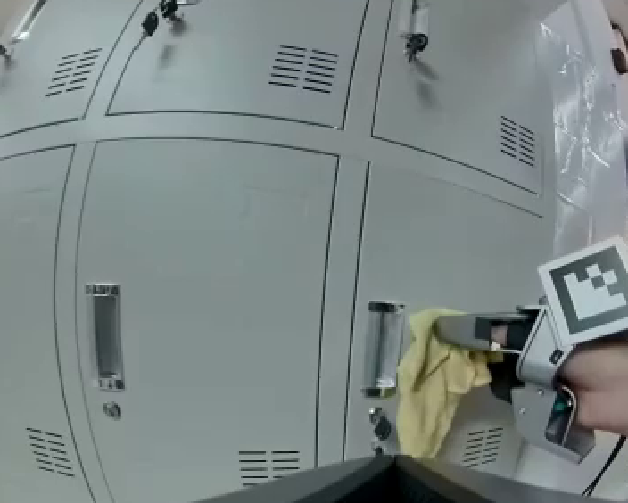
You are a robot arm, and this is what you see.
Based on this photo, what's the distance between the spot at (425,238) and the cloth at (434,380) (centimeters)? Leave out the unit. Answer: 15.7
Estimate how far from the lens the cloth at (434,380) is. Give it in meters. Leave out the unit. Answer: 0.229
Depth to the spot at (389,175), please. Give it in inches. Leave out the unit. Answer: 11.5
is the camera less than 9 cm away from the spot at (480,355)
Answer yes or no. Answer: No.
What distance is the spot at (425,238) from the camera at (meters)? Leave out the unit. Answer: 0.285
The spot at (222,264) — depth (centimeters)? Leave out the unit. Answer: 26.6
